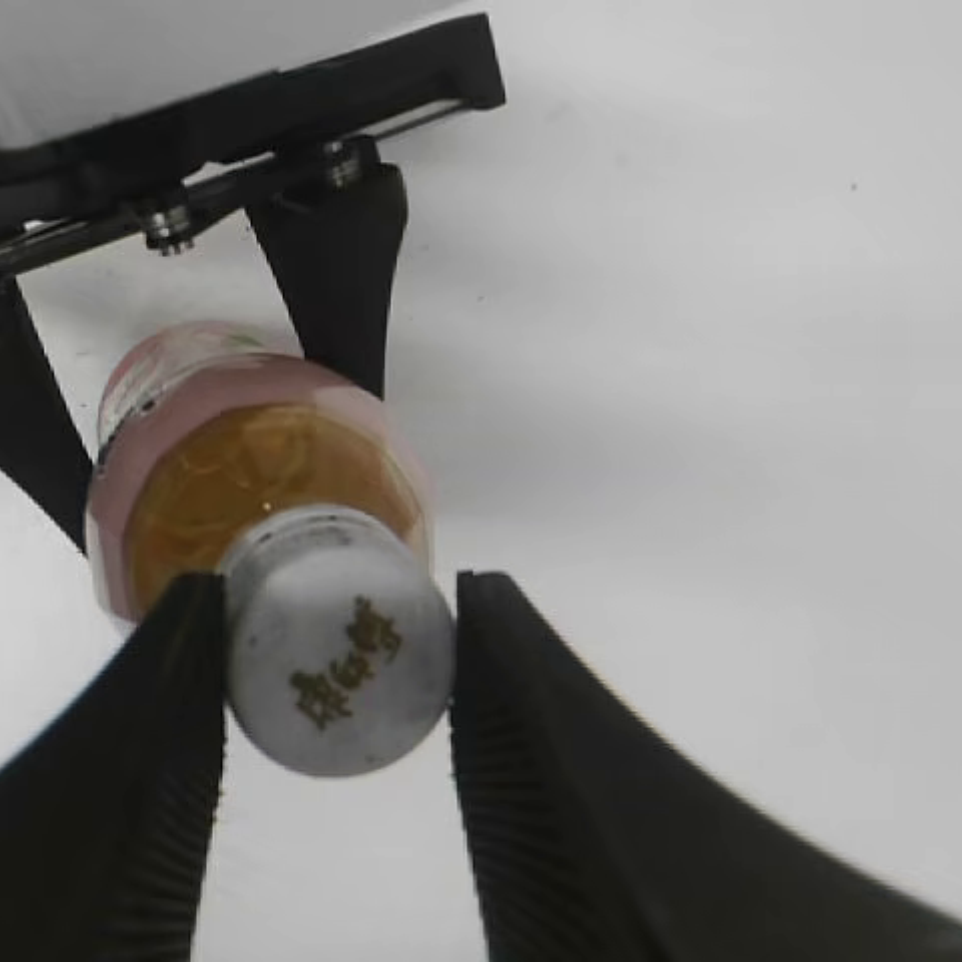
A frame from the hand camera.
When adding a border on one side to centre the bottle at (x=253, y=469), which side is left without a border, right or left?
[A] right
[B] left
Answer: A
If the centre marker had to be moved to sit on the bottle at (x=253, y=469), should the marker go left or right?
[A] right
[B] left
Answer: B
